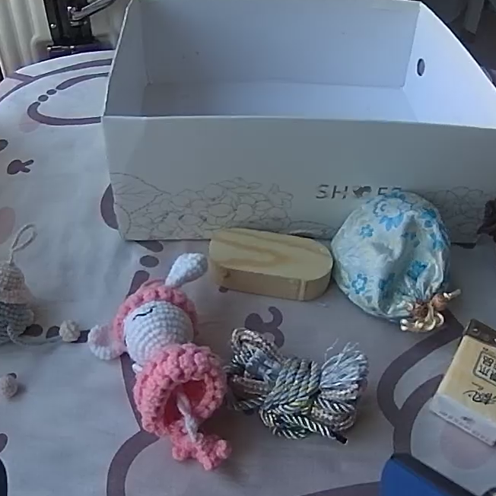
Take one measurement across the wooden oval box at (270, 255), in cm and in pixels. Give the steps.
Actual size ~ 4.9 cm
Endpoints: (265, 295), (274, 232)
Size in pixels = sqrt((274 - 265)**2 + (295 - 232)**2) = 64 px
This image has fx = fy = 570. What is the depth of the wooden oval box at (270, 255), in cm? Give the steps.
Depth = focal length * actual size / size in pixels = 570 * 4.9 / 64 = 43.6 cm
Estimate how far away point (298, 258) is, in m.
0.403
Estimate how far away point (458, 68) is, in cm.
44.3
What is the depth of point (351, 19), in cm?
52.2
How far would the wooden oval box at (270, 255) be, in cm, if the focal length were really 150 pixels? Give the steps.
Depth = focal length * actual size / size in pixels = 150 * 4.9 / 64 = 11.5 cm
